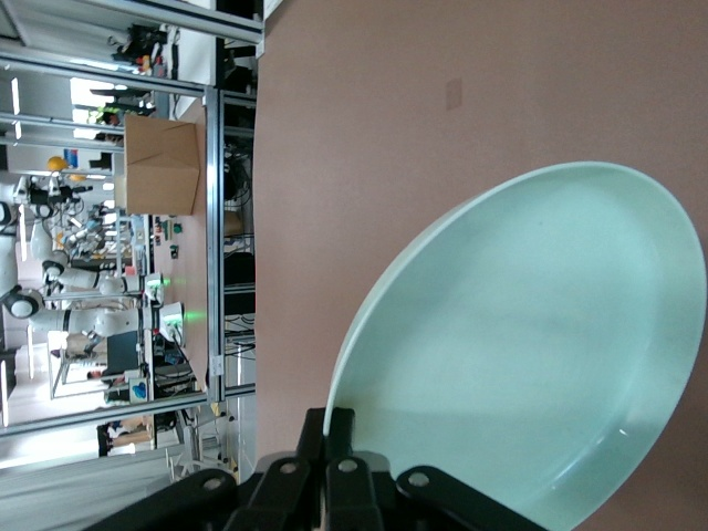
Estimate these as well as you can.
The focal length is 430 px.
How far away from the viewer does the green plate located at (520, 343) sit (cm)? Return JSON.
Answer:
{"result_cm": 18.0}
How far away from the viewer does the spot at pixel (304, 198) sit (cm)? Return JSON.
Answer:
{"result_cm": 76.2}
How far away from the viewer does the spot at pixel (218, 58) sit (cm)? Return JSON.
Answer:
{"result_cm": 153.1}
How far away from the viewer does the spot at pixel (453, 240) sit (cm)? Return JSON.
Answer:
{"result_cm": 14.5}
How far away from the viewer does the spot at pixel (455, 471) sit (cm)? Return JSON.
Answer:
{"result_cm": 18.9}
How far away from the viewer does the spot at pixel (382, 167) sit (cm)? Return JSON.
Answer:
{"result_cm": 54.4}
